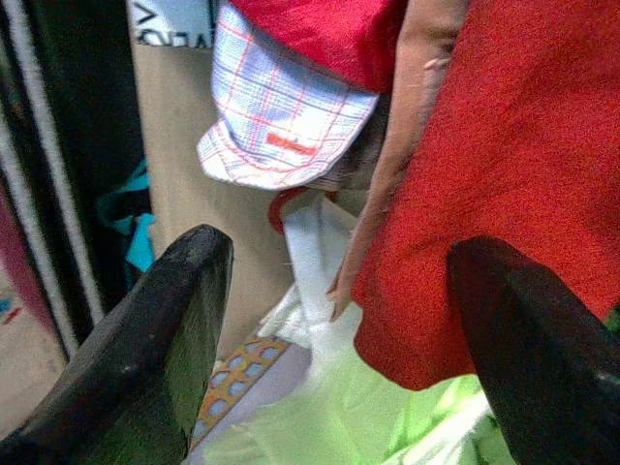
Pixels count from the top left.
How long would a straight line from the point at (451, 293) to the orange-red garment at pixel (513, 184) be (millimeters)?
Close to 30 millimeters.

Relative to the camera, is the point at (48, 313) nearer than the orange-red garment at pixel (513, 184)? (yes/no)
no

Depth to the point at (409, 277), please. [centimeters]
9.3 centimeters from the camera.

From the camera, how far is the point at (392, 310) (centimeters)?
That's 9.4 centimeters.

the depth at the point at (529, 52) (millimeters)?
Somewhere near 76 millimeters.

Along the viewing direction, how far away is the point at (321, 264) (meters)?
Around 0.243 meters.

